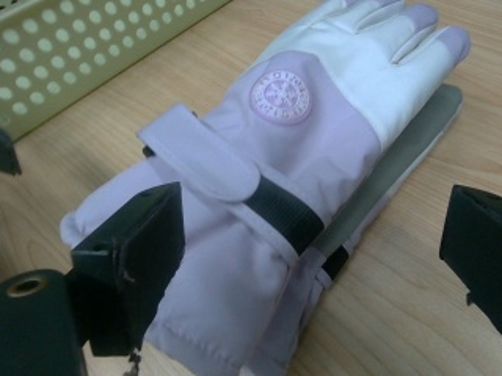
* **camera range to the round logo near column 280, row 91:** 160 mm
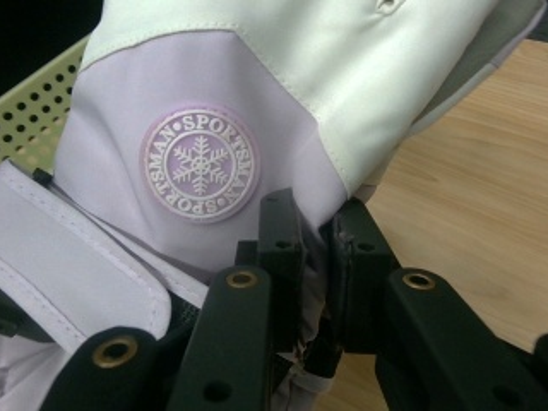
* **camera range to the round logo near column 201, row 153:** 93 mm
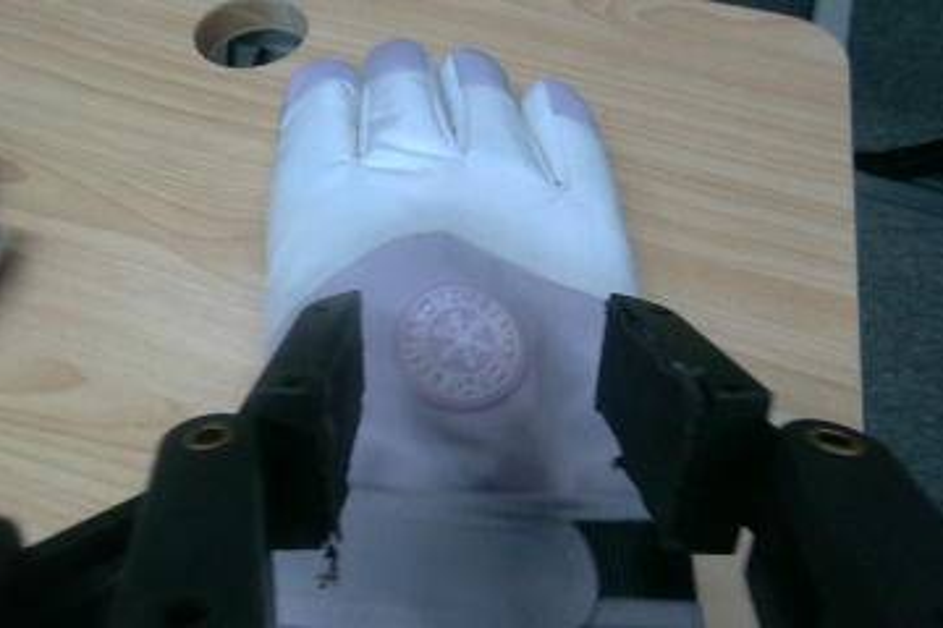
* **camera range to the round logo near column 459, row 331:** 129 mm
